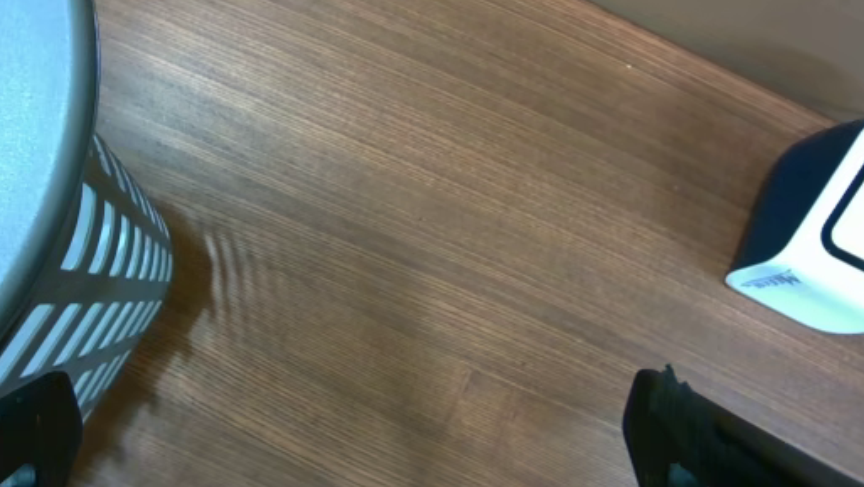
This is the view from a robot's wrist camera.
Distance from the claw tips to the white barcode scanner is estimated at 355 mm.
